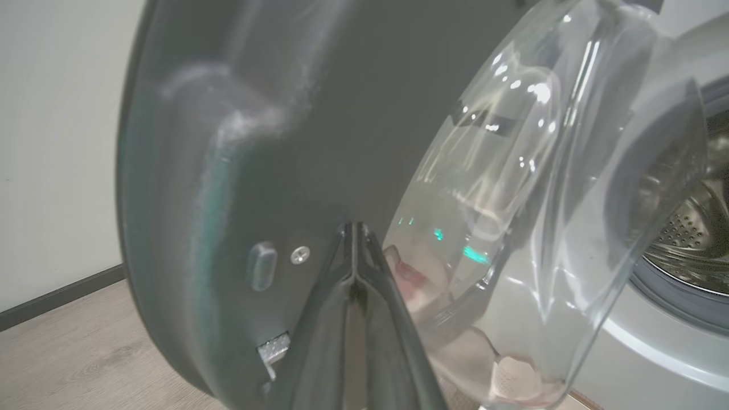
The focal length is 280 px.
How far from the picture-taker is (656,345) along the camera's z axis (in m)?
0.400

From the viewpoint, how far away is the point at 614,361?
0.438 metres

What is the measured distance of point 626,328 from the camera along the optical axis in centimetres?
42.4

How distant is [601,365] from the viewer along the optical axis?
1.491 ft
